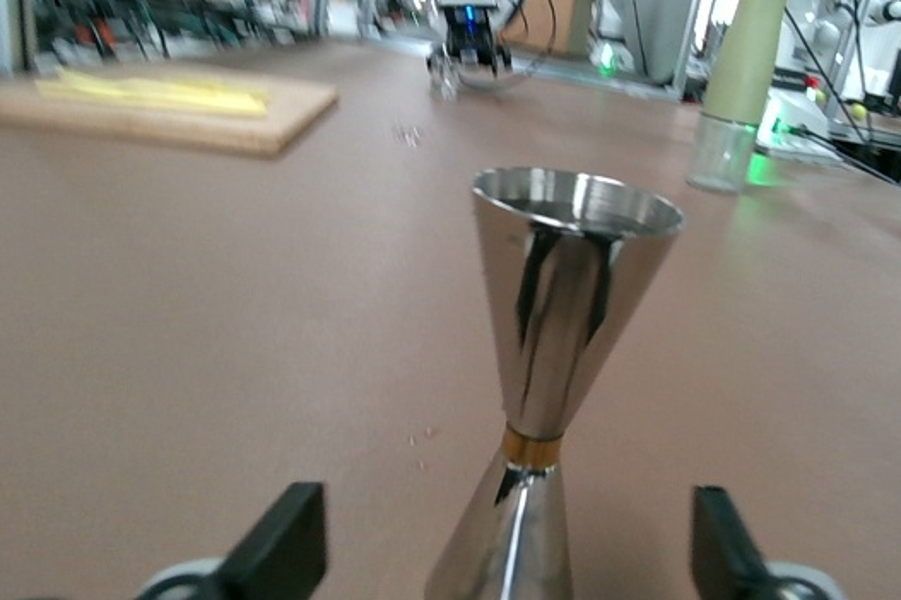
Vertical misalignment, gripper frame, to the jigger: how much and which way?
up by 6.6 cm
